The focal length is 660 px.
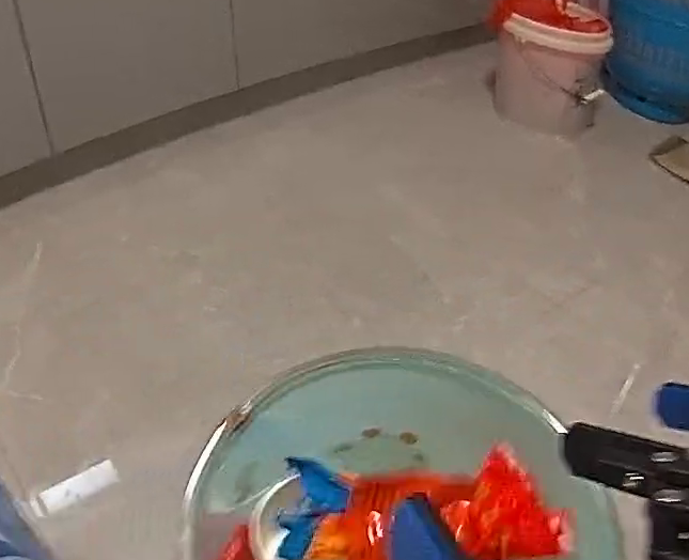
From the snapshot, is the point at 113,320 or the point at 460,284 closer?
the point at 113,320

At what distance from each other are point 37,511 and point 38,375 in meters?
0.217

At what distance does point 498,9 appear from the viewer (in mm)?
1325

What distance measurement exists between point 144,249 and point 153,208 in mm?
112

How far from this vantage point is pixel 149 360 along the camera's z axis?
33.71 inches

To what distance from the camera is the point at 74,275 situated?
97.5 centimetres

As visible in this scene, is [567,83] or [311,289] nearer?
[311,289]

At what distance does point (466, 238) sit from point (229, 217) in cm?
40.0

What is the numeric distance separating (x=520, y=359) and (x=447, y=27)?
1028 millimetres

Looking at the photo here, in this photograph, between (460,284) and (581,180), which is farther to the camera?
(581,180)

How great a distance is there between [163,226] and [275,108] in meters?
0.454

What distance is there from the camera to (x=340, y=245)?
1.062 metres

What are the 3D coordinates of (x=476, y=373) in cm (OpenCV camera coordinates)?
(7.0, 4.6, 33.5)

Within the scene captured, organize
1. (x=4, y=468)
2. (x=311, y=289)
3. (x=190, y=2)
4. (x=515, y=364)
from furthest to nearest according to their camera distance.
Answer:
(x=190, y=2), (x=311, y=289), (x=515, y=364), (x=4, y=468)

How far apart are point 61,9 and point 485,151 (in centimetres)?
84.7

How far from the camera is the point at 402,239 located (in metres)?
1.083

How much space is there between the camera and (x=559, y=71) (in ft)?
4.174

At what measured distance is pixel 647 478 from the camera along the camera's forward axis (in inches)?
6.88

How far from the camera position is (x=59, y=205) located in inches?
43.72

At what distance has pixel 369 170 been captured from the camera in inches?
48.48

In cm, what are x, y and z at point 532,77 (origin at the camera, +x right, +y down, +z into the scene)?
(41.0, -42.0, 130.9)

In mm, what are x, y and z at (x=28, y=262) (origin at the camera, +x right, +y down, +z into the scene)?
(-512, -35, 992)

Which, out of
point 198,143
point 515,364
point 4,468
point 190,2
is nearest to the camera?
point 4,468
